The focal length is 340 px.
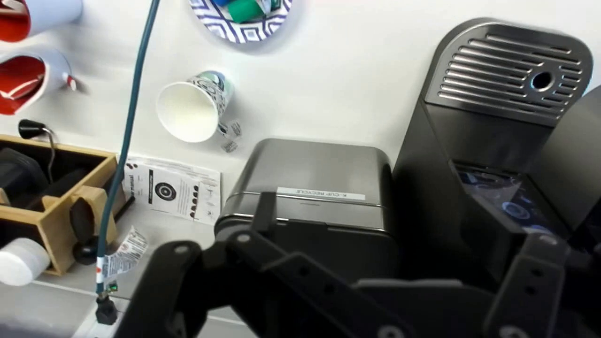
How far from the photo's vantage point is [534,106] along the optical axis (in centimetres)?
48.5

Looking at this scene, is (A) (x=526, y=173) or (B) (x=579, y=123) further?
(A) (x=526, y=173)

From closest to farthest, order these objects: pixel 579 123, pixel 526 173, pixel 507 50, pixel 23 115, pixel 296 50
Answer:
pixel 579 123 → pixel 526 173 → pixel 507 50 → pixel 296 50 → pixel 23 115

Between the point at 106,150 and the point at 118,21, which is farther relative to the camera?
the point at 106,150

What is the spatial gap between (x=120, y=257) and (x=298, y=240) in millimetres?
296

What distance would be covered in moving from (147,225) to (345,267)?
46.3cm

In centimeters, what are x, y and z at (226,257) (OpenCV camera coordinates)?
(-2.5, 2.8, 11.1)

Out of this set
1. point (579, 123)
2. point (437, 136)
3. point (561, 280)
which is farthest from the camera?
point (437, 136)

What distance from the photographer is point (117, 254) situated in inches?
20.46

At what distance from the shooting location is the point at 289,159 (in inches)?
21.55

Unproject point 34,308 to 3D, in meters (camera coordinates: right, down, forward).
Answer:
(-0.433, 0.223, 0.557)

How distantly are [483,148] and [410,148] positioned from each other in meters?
0.12

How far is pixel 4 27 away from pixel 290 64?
389mm

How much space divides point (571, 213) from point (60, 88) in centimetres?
75.4

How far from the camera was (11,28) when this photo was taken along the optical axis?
465 mm

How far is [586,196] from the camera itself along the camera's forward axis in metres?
0.28

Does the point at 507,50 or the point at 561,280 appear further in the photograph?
the point at 507,50

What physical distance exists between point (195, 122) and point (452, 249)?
371 mm

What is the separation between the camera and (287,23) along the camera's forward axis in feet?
1.66

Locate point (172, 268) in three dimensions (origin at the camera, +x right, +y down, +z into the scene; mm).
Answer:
(-37, 28, 98)

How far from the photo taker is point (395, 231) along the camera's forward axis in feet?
1.39

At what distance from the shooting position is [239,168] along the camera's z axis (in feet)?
2.15

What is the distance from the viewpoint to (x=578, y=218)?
0.915 ft
